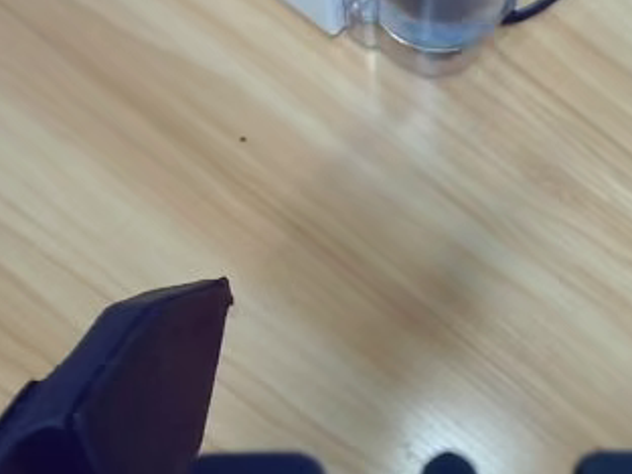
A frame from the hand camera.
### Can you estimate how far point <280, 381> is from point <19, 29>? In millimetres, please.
Close to 230 millimetres.

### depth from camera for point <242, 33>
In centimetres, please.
It's roughly 35.5 centimetres from the lens.

